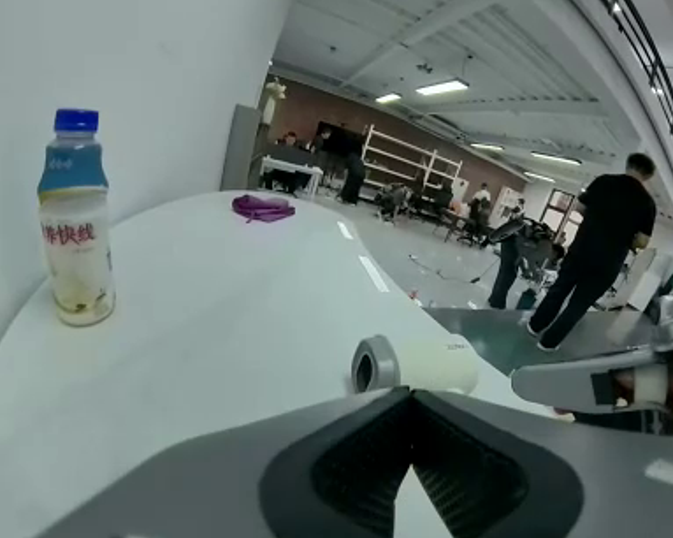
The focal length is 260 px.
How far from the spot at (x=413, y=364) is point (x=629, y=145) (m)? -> 3.82 meters.
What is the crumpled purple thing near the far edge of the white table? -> It looks like a crumpled piece of purple cloth.
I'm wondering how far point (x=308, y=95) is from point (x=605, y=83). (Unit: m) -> 4.98 meters.
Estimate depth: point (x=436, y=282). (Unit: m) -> 3.16 meters.
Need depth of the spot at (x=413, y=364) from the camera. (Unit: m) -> 0.22 meters.
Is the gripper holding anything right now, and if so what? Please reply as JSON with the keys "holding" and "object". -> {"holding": false, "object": null}
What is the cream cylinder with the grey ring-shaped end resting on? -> On the white table
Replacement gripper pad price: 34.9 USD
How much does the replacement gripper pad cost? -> The replacement gripper pad costs 34.9 USD.
